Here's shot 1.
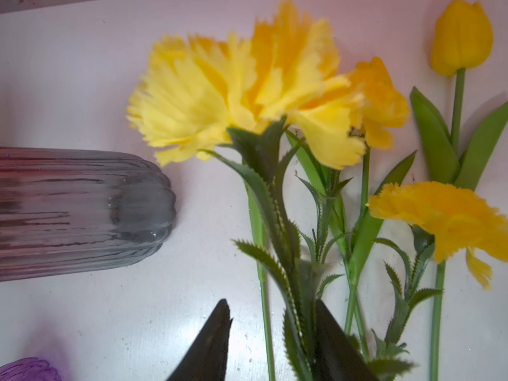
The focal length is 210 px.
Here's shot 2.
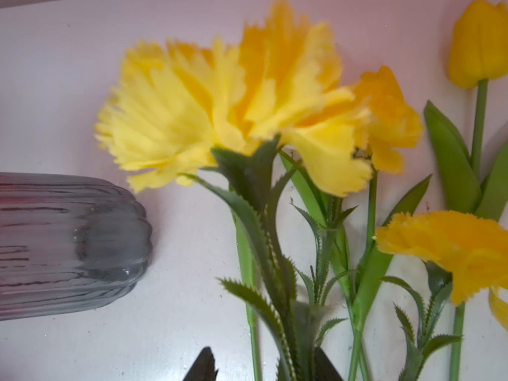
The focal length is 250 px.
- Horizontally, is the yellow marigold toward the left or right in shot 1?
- right
